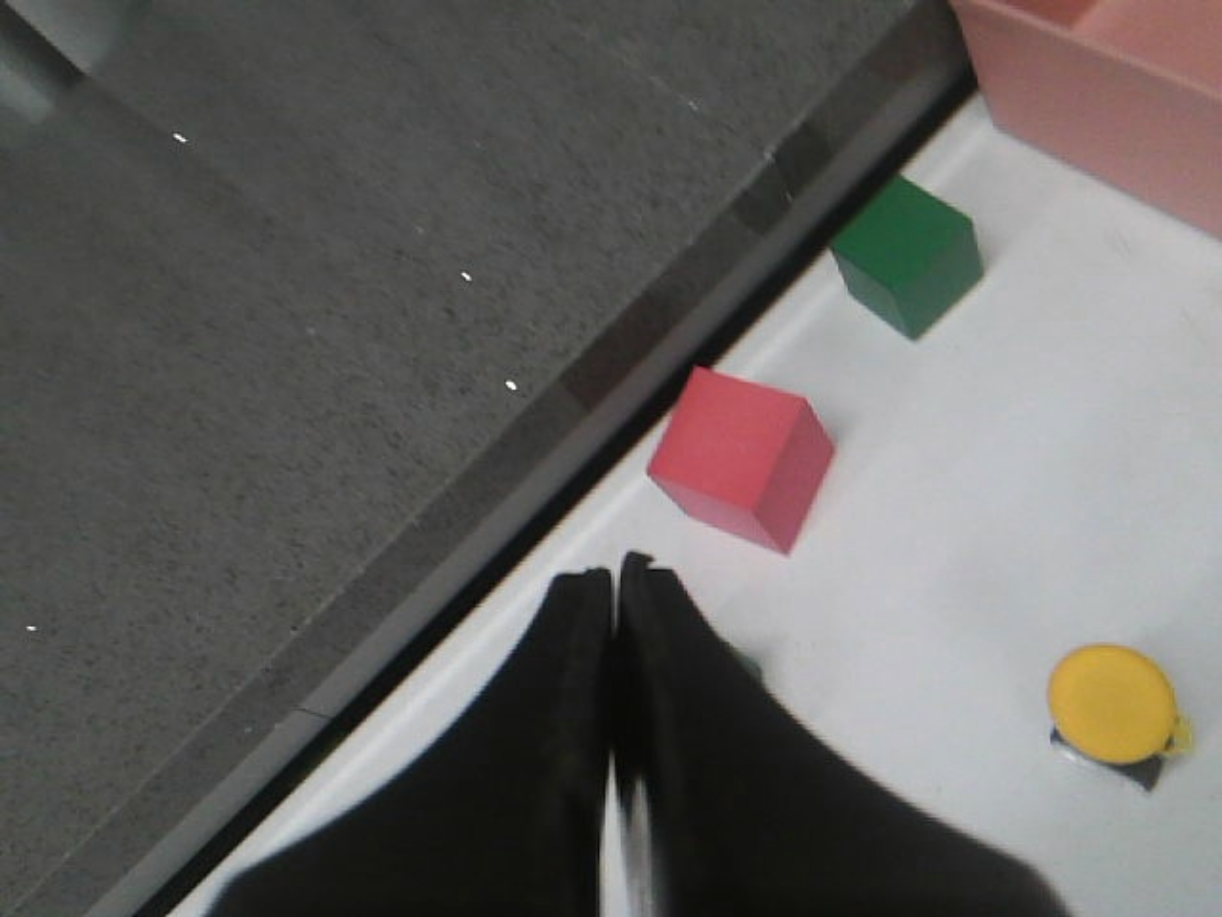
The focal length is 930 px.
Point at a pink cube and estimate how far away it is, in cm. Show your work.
Location: (739, 459)
Endpoints: (670, 422), (816, 488)
Apparent span = √((816 − 670)² + (488 − 422)²) = 160 px
Actual span ≈ 7.8 cm
Distance from the camera = focal length × actual span / apparent span = 930 × 7.8 / 160 = 45.3 cm
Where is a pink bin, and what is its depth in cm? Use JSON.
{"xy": [1110, 85], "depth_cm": 39.8}
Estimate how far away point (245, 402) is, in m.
0.545
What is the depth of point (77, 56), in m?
0.821
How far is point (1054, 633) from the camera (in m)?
0.396
